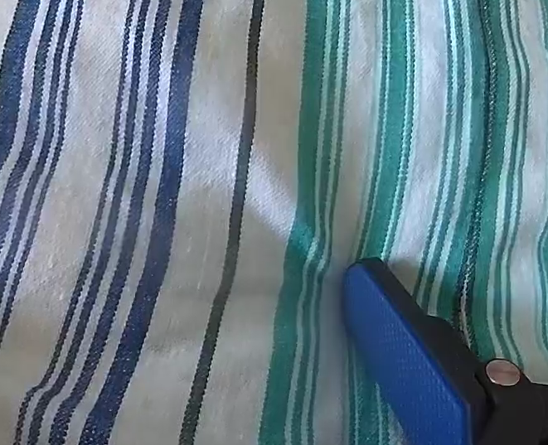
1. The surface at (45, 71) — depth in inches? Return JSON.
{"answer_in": 4}
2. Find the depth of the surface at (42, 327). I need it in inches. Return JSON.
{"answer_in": 4}
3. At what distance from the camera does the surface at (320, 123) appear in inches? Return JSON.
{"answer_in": 4}
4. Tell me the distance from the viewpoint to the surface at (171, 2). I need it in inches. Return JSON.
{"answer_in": 4}
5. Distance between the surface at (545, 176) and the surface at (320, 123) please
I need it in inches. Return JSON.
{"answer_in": 2}
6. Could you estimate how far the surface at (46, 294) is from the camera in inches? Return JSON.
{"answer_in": 4}
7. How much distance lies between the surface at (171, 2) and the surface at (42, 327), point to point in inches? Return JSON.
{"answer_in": 3}
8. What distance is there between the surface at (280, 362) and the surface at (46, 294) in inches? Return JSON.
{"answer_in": 2}
